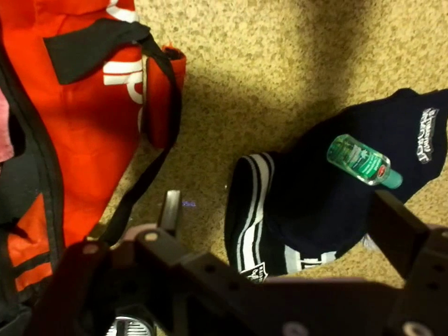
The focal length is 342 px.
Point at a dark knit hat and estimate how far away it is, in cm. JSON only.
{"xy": [322, 196], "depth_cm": 42.2}
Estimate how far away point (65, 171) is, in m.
0.314
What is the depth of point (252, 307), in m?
0.075
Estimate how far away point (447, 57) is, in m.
0.418
